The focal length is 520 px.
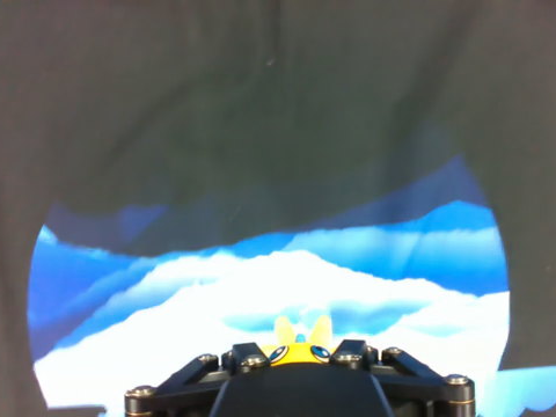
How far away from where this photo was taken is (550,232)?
1.303 ft

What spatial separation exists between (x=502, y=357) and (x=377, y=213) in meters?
0.151

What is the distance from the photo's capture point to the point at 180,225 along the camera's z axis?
39.0 cm

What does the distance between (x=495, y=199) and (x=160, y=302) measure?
0.869 ft

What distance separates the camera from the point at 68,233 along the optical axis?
390 mm

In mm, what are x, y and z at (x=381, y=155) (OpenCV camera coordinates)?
(78, -40, 390)

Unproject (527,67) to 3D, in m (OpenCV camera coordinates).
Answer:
(0.188, -0.106, 0.388)

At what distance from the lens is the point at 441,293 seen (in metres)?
0.398

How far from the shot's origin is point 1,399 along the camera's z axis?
0.397 meters

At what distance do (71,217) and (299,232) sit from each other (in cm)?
16.7

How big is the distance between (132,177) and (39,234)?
78mm

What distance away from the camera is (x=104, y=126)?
387 mm

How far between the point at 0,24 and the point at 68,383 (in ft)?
0.866

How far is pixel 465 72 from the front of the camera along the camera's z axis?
1.271 feet

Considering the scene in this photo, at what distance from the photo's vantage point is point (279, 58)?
38.5 cm

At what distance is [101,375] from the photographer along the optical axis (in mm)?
396

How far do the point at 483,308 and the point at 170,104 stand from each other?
0.283 meters

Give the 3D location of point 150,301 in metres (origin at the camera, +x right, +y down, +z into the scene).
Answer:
(-0.095, 0.069, 0.393)
